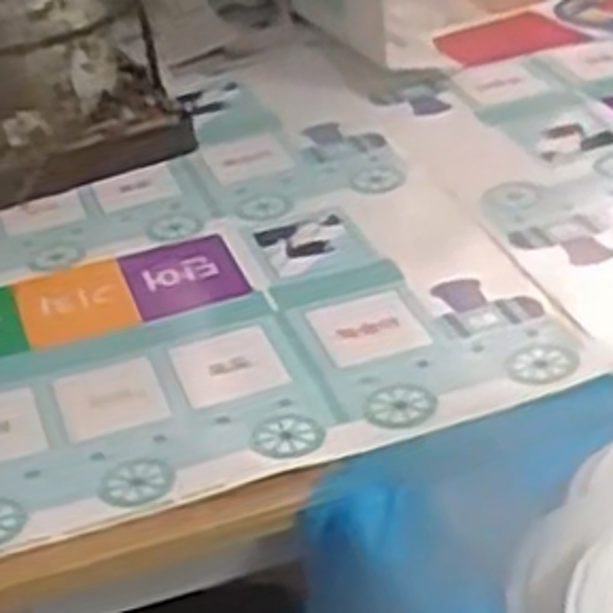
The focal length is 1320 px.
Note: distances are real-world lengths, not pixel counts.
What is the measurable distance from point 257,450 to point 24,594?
0.465 feet

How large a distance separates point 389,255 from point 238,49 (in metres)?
0.362

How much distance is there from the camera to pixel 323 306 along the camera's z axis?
2.646 feet

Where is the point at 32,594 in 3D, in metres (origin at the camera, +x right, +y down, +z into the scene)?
(-0.136, 0.143, 0.645)

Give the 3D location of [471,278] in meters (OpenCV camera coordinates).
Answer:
(0.103, -0.017, 0.833)

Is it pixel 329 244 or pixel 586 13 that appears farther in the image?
pixel 586 13

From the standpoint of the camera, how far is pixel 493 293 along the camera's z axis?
0.819m

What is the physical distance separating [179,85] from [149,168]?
16.4 cm

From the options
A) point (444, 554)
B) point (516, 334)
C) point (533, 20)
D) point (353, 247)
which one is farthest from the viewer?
point (533, 20)

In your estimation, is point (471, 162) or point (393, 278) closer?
point (393, 278)

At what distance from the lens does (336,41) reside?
1.113m

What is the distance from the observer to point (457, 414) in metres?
0.719

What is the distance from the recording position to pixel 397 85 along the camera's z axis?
1083mm

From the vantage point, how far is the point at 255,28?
3.951 feet

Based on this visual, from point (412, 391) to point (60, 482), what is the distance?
0.653 ft

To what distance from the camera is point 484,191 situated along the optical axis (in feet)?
3.012

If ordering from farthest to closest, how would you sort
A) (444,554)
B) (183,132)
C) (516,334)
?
(183,132) → (516,334) → (444,554)

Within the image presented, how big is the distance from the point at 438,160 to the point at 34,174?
28.9 cm

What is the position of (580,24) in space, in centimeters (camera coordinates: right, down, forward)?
(23.8, -24.5, 117.6)

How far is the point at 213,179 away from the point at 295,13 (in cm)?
29.5

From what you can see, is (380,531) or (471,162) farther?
(471,162)

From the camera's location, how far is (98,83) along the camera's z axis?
97.7cm

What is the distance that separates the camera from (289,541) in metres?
0.682
